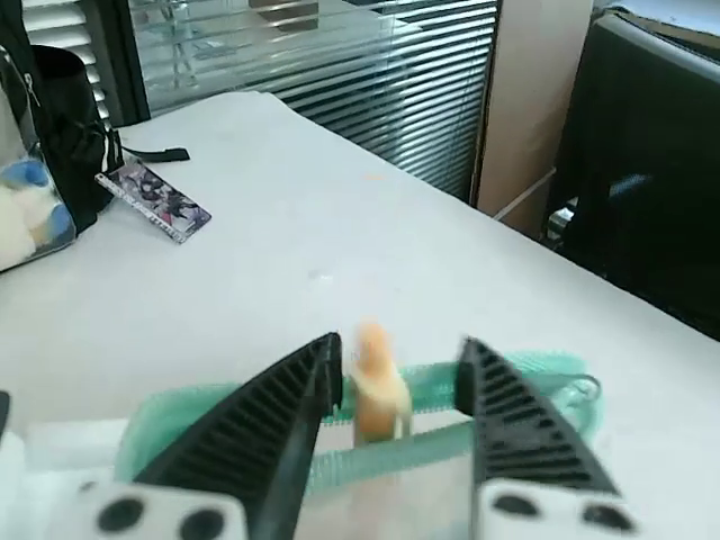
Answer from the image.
Would you say the orange pencil at column 377, row 381 is behind the point at column 270, row 134, depth-wise, from the camera's view? Answer yes or no. Answer: no
Depth to the point at column 21, row 125, please. No need to be exact. Tell me briefly. Answer: 393 mm, roughly.
How far is the point at column 122, row 129 located from the orange pencil at column 377, row 381? No need to be exact. Tell me briefly. Answer: Around 601 mm.
